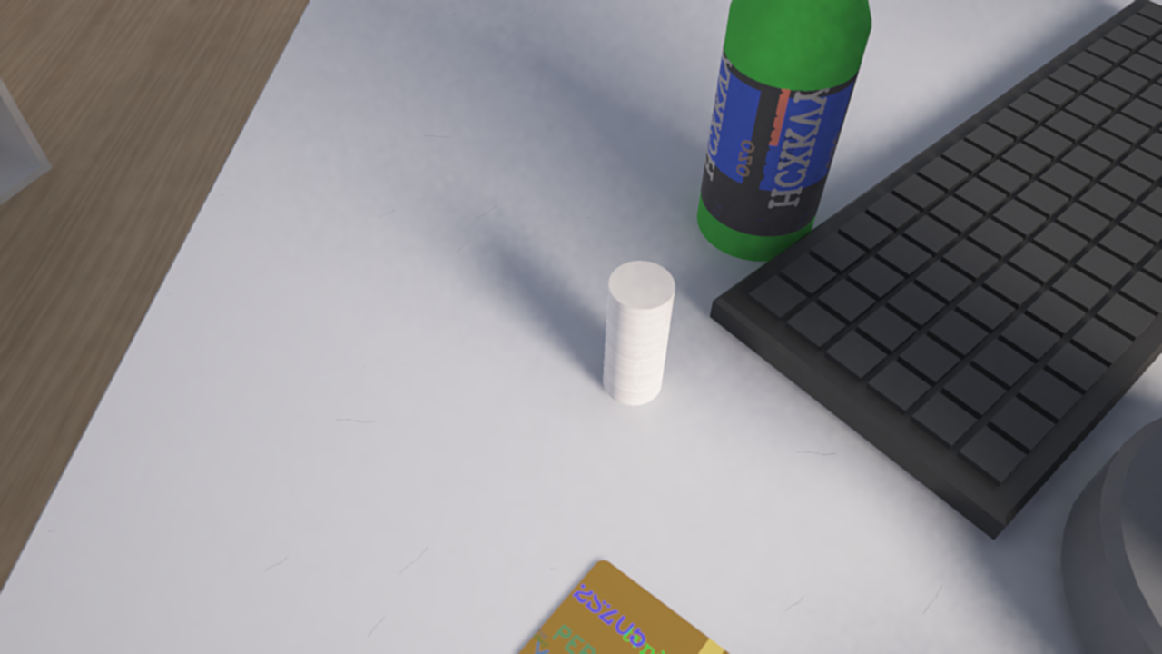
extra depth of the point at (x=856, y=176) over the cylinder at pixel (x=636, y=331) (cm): 12.0
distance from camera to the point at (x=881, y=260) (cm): 35.7
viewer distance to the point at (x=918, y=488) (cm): 30.6
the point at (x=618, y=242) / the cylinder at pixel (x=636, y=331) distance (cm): 9.7
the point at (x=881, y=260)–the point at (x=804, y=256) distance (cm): 3.2
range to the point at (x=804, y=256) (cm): 35.5
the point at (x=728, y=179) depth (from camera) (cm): 35.2
